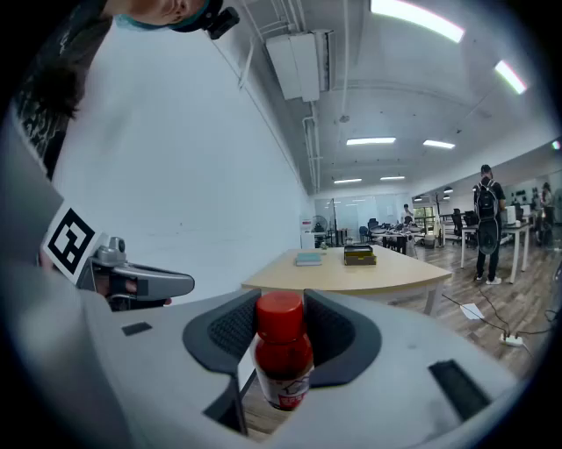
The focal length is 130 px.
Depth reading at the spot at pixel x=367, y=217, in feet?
16.3

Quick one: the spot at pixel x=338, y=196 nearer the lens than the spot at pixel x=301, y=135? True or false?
false

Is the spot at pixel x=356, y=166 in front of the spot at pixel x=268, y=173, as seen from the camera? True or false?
false

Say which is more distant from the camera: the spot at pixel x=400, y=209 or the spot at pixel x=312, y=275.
spot at pixel x=400, y=209

